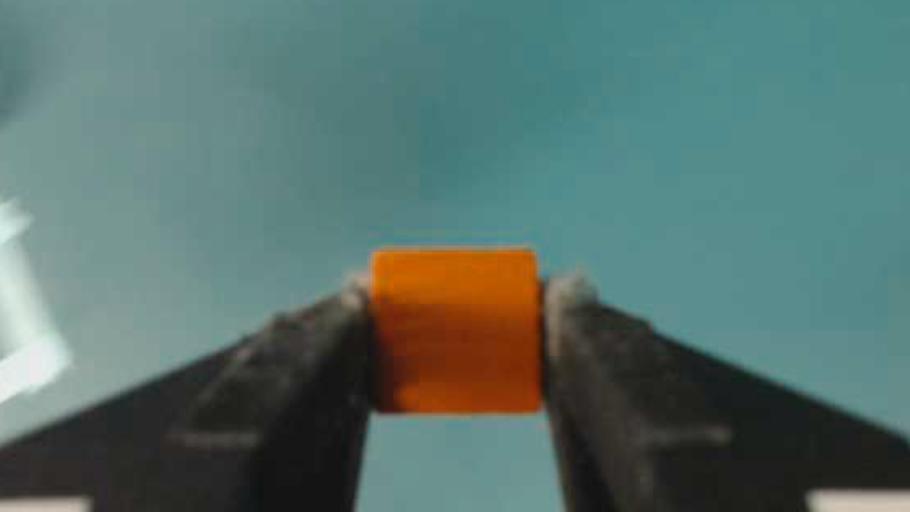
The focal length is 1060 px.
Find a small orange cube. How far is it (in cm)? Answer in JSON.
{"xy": [457, 330], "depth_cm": 13.8}
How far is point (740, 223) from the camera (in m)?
0.33
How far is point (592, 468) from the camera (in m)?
0.12
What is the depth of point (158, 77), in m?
0.35
